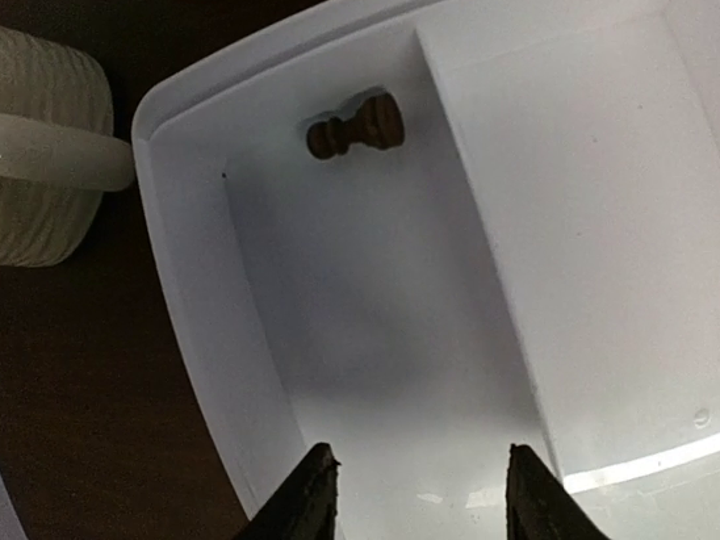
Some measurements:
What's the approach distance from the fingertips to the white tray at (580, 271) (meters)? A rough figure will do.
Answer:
0.04 meters.
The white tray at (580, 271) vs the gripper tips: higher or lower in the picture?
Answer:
Higher.
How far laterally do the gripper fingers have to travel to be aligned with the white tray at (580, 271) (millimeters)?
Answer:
45 millimeters right.
